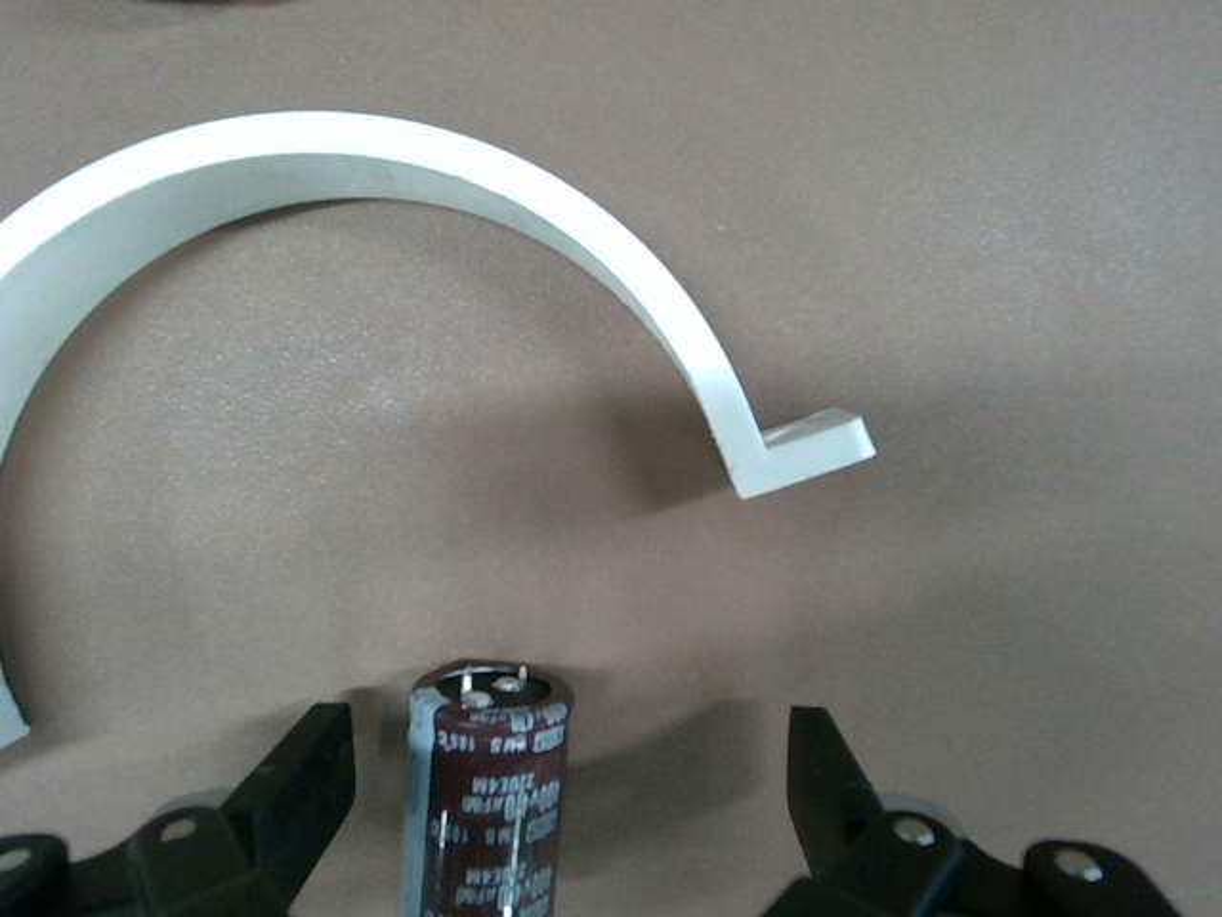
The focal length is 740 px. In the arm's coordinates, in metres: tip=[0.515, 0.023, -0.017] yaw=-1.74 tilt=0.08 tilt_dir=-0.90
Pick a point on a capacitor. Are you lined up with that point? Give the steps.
Capacitor: at (491, 793)
Where the gripper would land: (570, 746)
Gap right in the image ≈ -0.012 m
Gap up in the image ≈ 0.007 m (as if seen from straight overhead; perspective puts the point's pixel below the landing spot)
Image right, in the arm's axes = (cos(yaw), sin(yaw)) = (cos(-1.74), sin(-1.74)) = (-0.168, -0.986)
Image up, in the arm's axes = (-sin(yaw), cos(yaw)) = (0.986, -0.168)
Move = gap right * image right + gap up * image up = -0.012 * (-0.168, -0.986) + 0.007 * (0.986, -0.168) = (0.009, 0.011) m
Goal = tip + move = (0.515, 0.023) + (0.009, 0.011) = (0.524, 0.034) m
Length of the move = sqrt(0.009^2 + 0.011^2) = 0.014 m
Lined up (within 0.02 m)? 0.014 < 0.02, so yes
